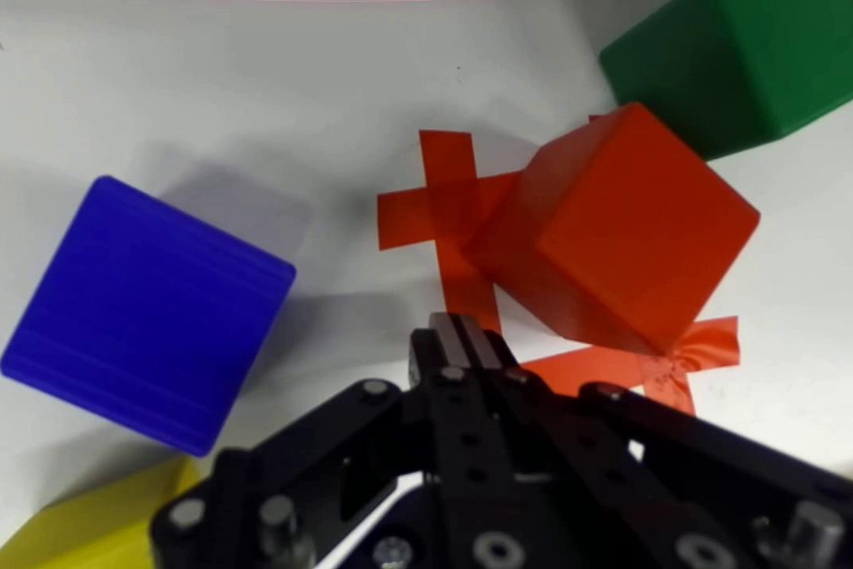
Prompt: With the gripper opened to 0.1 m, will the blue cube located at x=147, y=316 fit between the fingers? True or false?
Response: True.

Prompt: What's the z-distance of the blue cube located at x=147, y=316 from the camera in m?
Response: 0.121

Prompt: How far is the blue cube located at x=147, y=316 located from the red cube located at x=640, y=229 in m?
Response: 0.122

